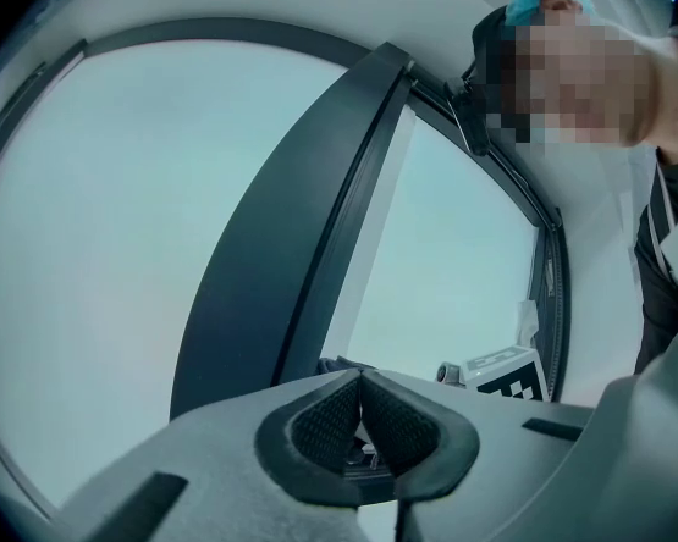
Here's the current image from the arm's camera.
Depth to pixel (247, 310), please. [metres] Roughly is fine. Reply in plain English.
Its depth is about 0.14 meters.
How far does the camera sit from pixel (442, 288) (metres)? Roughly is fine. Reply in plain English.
Depth: 0.42 meters.
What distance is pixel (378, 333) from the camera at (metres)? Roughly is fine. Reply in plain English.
Depth: 0.38 meters.
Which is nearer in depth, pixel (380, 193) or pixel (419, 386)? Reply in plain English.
Pixel (419, 386), it seems.
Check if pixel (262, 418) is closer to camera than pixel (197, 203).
Yes.
